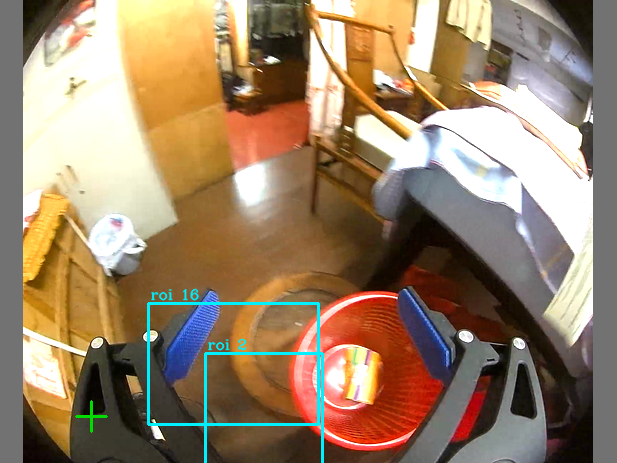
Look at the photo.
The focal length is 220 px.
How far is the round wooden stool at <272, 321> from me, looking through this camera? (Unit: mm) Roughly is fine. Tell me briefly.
Maybe 415 mm.
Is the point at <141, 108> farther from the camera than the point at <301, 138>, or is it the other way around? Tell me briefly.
It would be the point at <301, 138>.
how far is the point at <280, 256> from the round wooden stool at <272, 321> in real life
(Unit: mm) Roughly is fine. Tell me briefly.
Close to 573 mm.
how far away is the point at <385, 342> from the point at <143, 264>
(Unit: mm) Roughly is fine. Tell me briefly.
Roughly 1113 mm in a straight line.
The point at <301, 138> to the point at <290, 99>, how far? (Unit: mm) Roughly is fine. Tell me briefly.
Straight line: 1473 mm.
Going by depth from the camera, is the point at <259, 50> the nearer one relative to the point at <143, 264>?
No
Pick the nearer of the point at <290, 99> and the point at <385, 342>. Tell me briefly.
The point at <385, 342>, I think.
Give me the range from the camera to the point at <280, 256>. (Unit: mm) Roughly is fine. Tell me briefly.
I'd say 983 mm.
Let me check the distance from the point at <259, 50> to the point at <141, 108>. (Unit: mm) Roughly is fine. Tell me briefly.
Just about 2679 mm.
